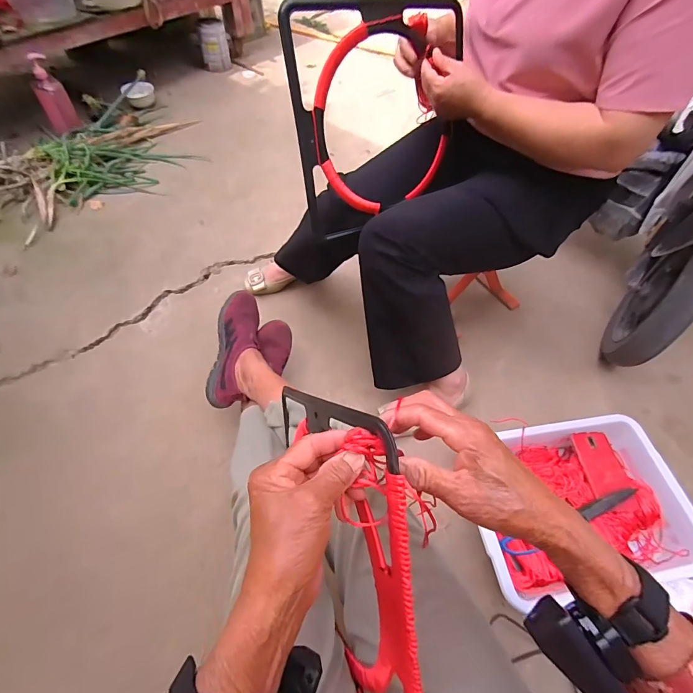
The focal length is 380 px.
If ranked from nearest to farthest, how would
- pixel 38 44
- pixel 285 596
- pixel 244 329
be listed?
pixel 285 596 → pixel 244 329 → pixel 38 44

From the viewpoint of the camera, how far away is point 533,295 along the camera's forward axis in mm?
1105

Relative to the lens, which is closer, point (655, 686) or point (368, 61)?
point (655, 686)

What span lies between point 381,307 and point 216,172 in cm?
112.9

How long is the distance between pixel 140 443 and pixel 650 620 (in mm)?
840

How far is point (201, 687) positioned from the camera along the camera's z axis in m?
0.22

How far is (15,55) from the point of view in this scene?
1.37m

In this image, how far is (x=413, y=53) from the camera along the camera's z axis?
2.072 feet

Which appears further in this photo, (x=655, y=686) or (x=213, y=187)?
(x=213, y=187)

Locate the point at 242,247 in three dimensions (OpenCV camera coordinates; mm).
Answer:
(-322, -309, 1174)

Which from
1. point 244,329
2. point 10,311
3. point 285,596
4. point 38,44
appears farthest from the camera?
point 38,44

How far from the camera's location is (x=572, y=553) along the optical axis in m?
0.26

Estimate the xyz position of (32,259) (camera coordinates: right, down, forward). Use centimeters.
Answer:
(-91.9, -25.5, 111.0)

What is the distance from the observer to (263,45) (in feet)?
7.51

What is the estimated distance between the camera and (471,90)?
59.2cm

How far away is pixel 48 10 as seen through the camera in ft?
4.70

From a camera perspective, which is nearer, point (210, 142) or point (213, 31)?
point (210, 142)

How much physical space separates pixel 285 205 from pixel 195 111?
0.98 meters

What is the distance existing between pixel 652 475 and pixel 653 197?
2.403ft

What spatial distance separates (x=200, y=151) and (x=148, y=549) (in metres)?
1.46

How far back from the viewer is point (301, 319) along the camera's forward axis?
1.06m

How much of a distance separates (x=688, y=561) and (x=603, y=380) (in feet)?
1.44

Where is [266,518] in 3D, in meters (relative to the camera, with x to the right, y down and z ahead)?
(-0.054, 0.116, 0.255)
